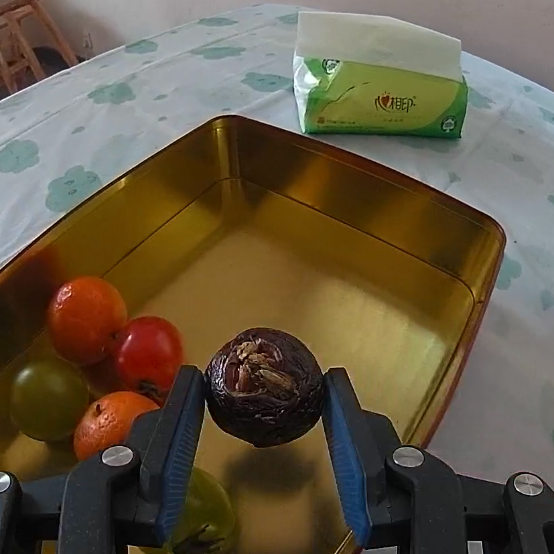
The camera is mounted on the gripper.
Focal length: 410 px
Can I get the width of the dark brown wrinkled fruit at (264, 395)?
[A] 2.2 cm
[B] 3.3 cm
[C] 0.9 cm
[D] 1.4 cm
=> B
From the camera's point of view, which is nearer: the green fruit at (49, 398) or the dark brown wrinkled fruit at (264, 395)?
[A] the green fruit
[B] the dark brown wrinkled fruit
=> B
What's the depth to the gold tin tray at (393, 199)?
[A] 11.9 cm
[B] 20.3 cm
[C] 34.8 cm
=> B
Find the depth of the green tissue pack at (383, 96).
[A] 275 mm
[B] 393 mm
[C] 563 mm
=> A
